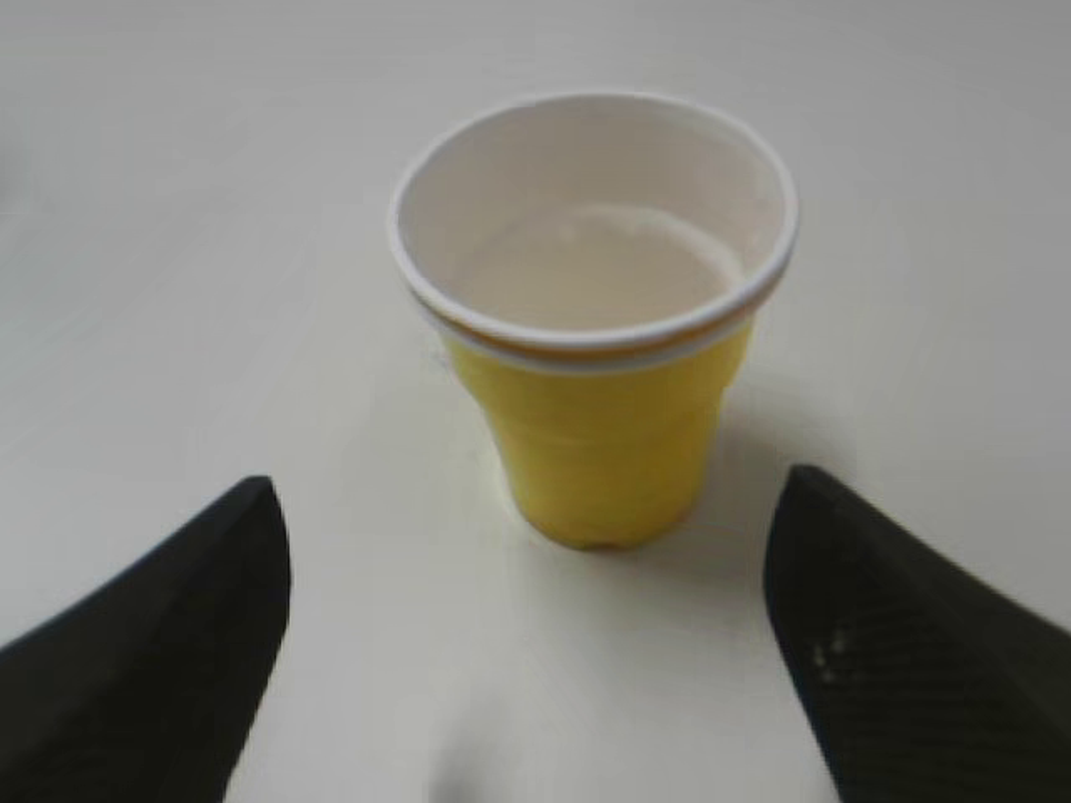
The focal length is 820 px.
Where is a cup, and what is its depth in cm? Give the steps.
Position in the image: (599, 414)
Edge pixels: (463, 379), (796, 212)
Size in the image = sqrt((796 - 463)^2 + (379 - 212)^2) = 373 px
Real size ≈ 6.1 cm
Distance from the camera = focal length * real size / size in the image = 820 * 6.1 / 373 = 13.4 cm
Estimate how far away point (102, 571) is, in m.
0.19
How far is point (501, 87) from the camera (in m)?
0.32
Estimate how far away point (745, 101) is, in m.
0.29
